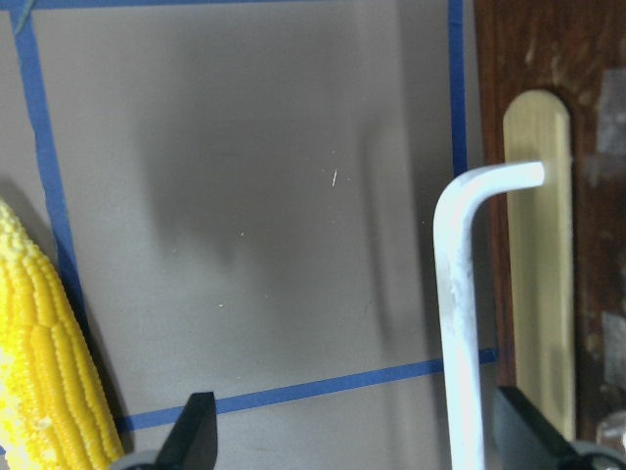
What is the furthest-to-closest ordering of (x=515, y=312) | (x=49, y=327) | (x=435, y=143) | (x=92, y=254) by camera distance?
1. (x=435, y=143)
2. (x=92, y=254)
3. (x=49, y=327)
4. (x=515, y=312)

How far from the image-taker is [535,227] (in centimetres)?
18.7

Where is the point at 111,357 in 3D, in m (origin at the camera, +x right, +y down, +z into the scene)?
(-0.124, 0.073, 0.275)

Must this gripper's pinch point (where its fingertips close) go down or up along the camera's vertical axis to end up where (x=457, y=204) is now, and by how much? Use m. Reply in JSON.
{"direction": "up", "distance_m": 0.070}

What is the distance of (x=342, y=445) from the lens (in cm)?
31.2

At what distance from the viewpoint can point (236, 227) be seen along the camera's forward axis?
0.278 m

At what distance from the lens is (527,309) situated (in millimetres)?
199

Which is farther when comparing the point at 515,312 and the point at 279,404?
the point at 279,404

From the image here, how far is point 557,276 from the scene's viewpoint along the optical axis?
0.181 meters

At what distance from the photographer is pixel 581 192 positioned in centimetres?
17.2

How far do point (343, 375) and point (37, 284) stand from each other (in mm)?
192

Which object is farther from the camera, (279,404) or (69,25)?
(279,404)

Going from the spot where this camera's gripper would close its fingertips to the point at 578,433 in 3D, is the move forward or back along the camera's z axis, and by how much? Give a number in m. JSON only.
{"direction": "forward", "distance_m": 0.029}

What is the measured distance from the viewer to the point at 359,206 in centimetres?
29.0

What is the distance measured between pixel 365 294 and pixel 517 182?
143 millimetres

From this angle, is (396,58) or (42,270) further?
(396,58)

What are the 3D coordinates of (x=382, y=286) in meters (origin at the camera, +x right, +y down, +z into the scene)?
(0.045, 0.033, 0.301)

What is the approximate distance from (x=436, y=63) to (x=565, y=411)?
210mm

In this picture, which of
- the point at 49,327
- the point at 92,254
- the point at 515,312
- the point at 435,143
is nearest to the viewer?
the point at 515,312

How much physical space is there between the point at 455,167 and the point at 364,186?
0.207 feet

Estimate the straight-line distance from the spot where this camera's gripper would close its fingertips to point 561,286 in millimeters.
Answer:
95

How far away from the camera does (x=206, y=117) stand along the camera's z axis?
26.6 centimetres

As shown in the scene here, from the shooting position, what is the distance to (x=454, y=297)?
183 millimetres

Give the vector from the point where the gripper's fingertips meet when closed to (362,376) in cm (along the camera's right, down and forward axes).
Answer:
(1.9, 3.7, 14.7)

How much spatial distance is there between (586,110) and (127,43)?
0.230 m

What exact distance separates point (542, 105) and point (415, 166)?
118mm

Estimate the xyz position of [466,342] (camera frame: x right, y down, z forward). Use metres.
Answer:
(0.062, 0.044, 0.188)
